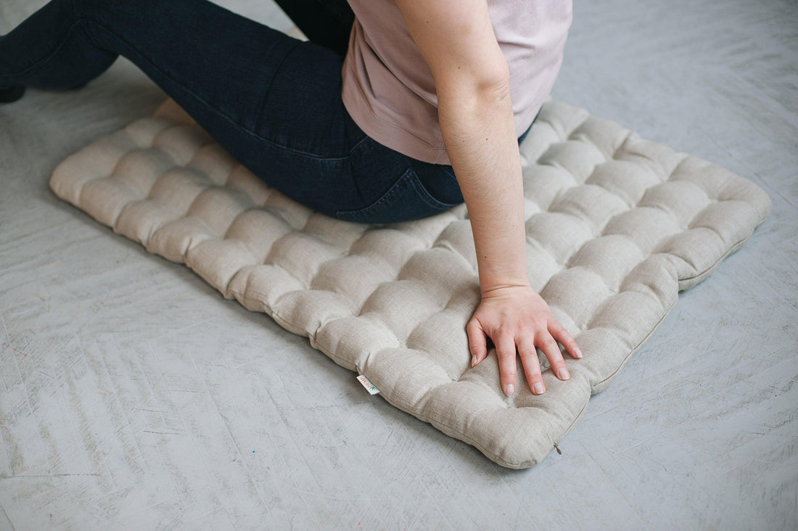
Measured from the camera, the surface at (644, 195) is 121 cm away.
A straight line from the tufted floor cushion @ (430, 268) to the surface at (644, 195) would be 33 cm long.
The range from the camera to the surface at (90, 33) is 122 cm.
